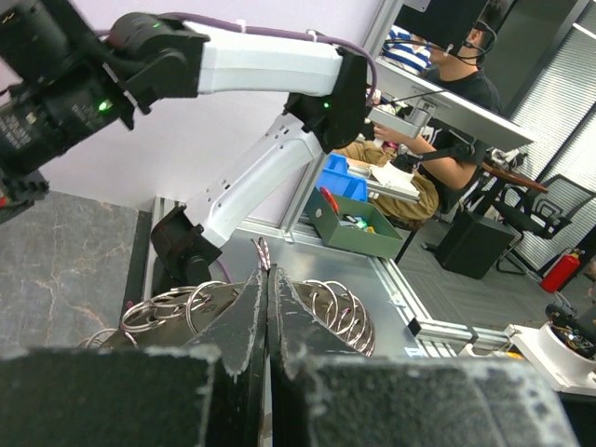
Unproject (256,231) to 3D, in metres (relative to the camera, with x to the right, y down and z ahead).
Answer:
(-0.093, 0.018, 0.883)

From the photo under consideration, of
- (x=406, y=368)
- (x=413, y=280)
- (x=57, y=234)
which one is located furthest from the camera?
(x=413, y=280)

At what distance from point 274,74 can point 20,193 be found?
0.878 ft

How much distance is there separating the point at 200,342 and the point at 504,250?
352.8 centimetres

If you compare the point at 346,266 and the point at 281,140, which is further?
the point at 346,266

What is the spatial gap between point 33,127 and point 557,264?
14.199ft

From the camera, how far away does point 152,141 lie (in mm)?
760

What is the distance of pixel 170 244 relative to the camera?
510 mm

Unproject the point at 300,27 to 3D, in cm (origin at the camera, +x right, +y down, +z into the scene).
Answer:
(0.3, -34.8, 71.3)

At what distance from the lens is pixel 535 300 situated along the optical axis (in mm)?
3454

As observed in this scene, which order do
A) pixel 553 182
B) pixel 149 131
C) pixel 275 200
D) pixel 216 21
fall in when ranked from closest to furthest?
pixel 216 21 → pixel 149 131 → pixel 275 200 → pixel 553 182

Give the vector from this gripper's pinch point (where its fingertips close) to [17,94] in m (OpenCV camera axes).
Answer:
(-0.222, -0.126, 0.168)

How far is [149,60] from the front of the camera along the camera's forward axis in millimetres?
325

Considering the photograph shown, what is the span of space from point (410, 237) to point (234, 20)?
158.9 cm

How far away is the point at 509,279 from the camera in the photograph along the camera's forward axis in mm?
3613

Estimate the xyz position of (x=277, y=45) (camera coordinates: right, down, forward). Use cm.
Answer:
(-2.1, -18.4, 41.4)

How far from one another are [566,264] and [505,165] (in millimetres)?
1251

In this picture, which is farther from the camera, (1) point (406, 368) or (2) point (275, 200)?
(2) point (275, 200)

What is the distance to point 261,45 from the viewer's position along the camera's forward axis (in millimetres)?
400

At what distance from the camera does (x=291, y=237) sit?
919 mm

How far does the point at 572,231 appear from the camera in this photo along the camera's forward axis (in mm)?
3799

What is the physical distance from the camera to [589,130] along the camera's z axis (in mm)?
3829

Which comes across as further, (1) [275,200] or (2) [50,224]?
(1) [275,200]

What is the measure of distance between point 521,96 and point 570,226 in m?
1.448

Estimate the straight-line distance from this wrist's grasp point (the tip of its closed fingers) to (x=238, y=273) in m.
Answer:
0.596

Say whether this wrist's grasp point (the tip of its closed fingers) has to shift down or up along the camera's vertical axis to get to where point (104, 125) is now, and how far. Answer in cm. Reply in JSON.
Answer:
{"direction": "up", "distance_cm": 10.6}

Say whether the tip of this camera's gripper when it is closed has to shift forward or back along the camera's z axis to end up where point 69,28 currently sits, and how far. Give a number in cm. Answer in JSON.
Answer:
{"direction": "forward", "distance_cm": 14.5}
